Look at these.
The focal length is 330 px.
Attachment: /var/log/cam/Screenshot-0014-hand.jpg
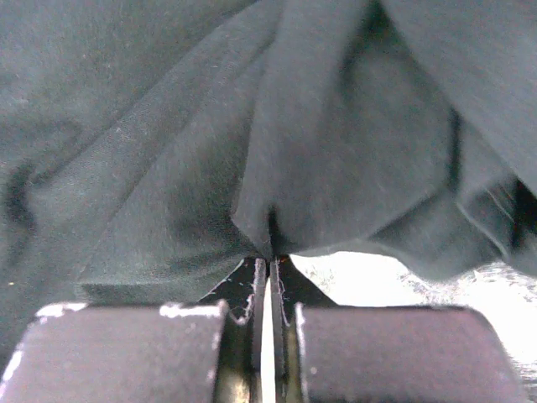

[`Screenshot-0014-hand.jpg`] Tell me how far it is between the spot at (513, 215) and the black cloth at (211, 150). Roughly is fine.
141 millimeters
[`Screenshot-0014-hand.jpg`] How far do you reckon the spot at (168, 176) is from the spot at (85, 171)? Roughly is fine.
54 millimeters
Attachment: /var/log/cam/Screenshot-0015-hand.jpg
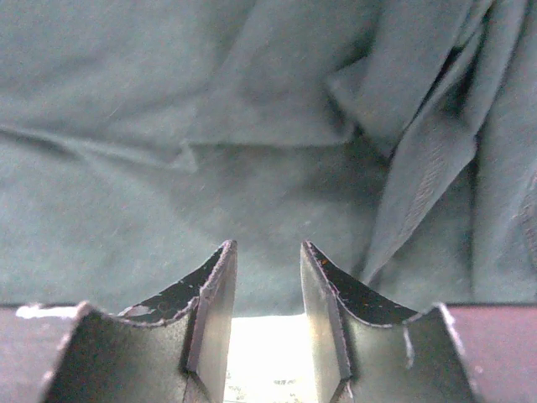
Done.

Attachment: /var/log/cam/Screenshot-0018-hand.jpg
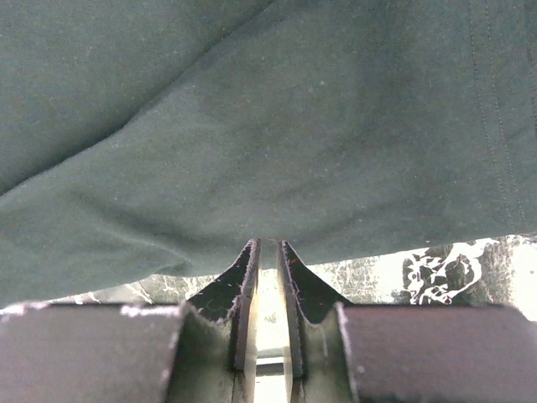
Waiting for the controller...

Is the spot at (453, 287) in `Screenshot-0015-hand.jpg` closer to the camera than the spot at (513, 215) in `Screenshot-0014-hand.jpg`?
no
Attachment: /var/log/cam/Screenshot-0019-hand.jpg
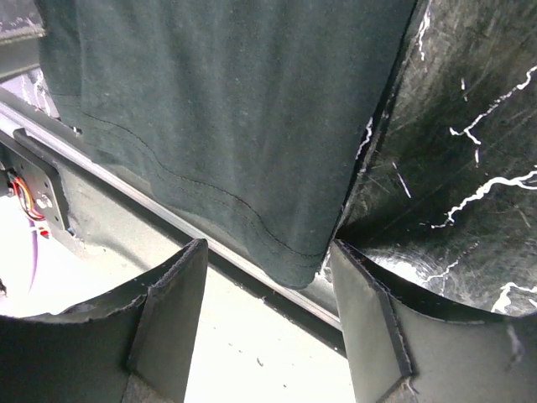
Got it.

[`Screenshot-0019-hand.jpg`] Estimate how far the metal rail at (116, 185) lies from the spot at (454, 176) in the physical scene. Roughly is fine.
227 millimeters
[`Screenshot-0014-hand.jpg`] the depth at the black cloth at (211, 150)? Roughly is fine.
155 millimeters
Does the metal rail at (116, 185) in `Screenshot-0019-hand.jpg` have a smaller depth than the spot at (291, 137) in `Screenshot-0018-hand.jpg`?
no
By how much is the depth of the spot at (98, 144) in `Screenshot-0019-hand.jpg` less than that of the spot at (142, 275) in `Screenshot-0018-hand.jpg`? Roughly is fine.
86 millimeters
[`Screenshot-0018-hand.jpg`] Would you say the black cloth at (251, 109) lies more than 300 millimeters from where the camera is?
no
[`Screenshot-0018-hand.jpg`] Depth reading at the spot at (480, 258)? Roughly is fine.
222 millimeters
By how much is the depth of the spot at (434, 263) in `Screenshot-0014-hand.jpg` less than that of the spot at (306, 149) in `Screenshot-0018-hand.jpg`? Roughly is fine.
43 millimeters
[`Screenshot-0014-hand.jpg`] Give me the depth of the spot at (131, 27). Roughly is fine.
146 millimeters
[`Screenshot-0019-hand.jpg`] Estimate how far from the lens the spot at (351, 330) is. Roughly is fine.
113 millimeters
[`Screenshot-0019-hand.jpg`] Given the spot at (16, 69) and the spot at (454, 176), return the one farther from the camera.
the spot at (16, 69)
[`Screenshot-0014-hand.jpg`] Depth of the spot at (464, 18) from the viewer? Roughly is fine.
119 millimeters
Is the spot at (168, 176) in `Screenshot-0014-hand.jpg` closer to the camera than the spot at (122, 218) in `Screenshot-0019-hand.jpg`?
yes
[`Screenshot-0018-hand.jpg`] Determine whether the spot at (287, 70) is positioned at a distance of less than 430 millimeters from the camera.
yes
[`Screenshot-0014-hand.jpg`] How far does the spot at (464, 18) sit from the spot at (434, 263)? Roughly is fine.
105 millimeters
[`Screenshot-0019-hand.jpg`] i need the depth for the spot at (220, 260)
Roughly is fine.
212 millimeters
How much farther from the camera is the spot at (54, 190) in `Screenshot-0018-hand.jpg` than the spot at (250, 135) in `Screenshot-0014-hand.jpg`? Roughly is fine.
103 millimeters
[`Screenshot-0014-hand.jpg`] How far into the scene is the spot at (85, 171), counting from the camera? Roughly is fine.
178 millimeters
